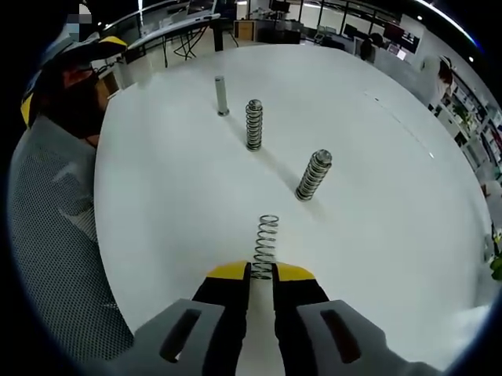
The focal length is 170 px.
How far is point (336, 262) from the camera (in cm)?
12.4
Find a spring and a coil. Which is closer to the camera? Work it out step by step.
Spring: at (263, 258), depth: about 12.6 cm
Coil: at (319, 164), depth: about 10.6 cm
Compare the depths: 10.6 < 12.6
Answer: coil
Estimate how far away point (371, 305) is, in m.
0.100
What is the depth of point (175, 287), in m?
0.110
